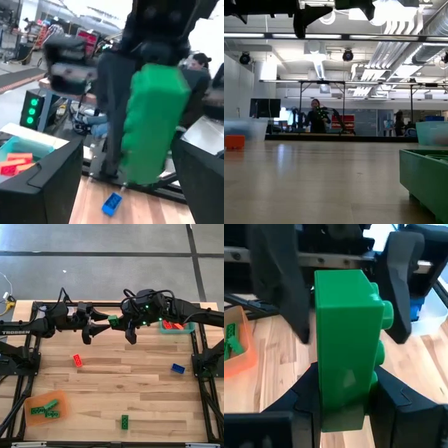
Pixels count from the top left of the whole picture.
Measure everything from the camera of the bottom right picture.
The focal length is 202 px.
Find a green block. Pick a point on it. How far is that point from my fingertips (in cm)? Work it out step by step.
Where the fingertips would meet: pixel (341, 370), depth ≈ 10.9 cm
Green block: pixel (346, 336), depth ≈ 6.5 cm
Forward = object depth - fingertip depth = 6.5 - 10.9 = -4.4 cm
Right of the fingertips ≈ -0.3 cm
Down from the fingertips ≈ -1.8 cm
Distance = sqrt(forward^2 + right^2 + down^2) = sqrt((-4.4)^2 + (-0.3)^2 + (-1.8)^2) = 4.8 cm
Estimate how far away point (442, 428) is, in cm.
3.9
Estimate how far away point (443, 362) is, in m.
0.45
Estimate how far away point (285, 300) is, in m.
0.14
